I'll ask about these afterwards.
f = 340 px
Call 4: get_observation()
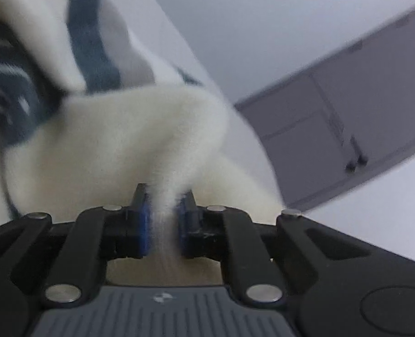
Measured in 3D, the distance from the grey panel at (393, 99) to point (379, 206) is fifty-nine centimetres.
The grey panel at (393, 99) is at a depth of one hundred fifty-three centimetres.
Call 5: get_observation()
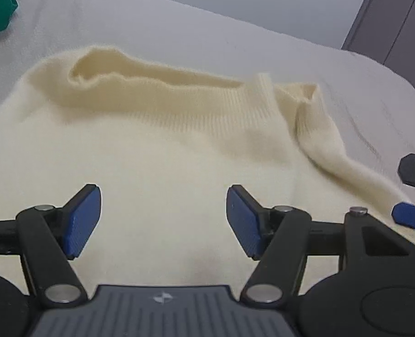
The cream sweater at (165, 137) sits thirty-three centimetres from the camera.
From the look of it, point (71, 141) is twenty-nine centimetres from the camera.
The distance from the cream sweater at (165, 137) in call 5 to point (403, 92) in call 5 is eighty-four centimetres.
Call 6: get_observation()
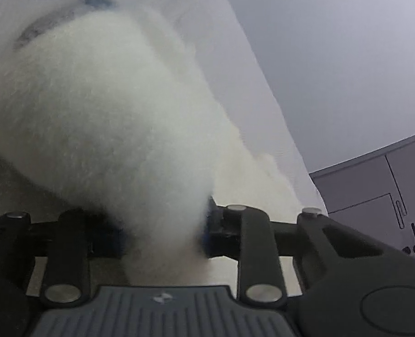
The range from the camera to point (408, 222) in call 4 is one hundred twenty centimetres.
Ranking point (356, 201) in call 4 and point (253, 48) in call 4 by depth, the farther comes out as point (253, 48) in call 4.
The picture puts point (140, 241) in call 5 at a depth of twenty-five centimetres.
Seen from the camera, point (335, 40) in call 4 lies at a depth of one hundred eighty-nine centimetres.
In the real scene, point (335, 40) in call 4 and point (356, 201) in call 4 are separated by one hundred seven centimetres, point to point.
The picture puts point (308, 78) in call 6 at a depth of one hundred ninety-five centimetres.
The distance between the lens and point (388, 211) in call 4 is one hundred twenty-seven centimetres.
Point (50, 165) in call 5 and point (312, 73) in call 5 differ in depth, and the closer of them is point (50, 165) in call 5.
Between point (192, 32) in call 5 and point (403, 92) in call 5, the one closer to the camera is point (192, 32) in call 5.
